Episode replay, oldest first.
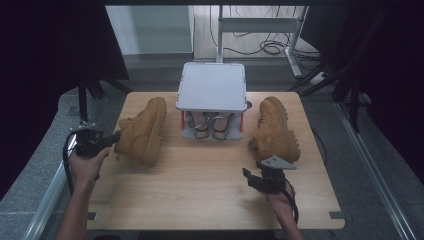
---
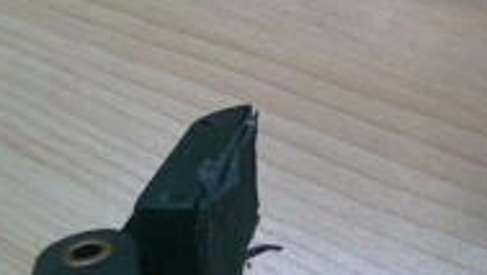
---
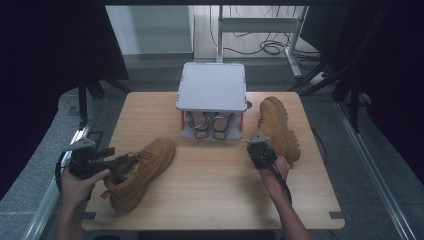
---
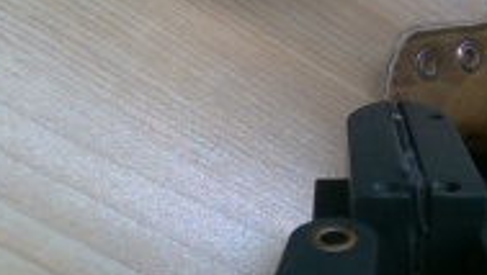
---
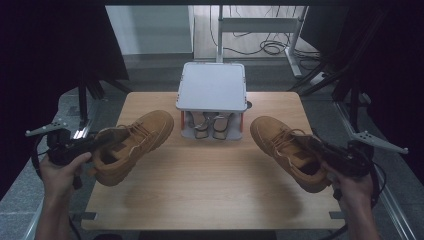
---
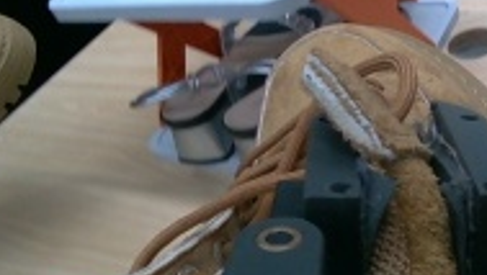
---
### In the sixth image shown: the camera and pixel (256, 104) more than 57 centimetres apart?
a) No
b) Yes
a

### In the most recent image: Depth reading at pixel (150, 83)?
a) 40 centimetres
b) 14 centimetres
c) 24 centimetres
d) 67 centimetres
d

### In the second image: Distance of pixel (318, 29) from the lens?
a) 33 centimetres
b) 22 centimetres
b

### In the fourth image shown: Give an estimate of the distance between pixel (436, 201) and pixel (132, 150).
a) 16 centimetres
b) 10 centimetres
b

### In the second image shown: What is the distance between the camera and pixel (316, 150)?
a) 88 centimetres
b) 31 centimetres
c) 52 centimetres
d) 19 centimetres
d

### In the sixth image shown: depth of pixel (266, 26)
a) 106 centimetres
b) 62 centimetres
b

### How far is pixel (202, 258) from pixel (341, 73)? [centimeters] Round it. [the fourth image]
7 centimetres

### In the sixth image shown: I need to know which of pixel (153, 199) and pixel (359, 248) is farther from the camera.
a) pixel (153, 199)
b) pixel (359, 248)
a

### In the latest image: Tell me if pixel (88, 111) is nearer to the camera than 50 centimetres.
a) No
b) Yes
a

